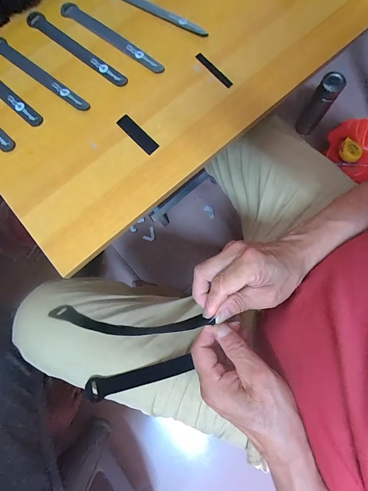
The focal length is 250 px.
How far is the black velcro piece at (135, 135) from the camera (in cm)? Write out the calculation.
Endpoints: (120, 118), (154, 151)
Real span ~ 6.4 cm
Span in the image = sqrt((154 - 120)**2 + (151 - 118)**2) = 47 px
Distance = focal length * real span / span in the image = 250 * 6.4 / 47 = 34.0 cm
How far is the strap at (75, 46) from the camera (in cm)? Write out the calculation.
Endpoints: (29, 15), (127, 84)
Real span ~ 17.2 cm
Span in the image = sqrt((127 - 29)**2 + (84 - 15)**2) = 120 px
Distance = focal length * real span / span in the image = 250 * 17.2 / 120 = 35.8 cm
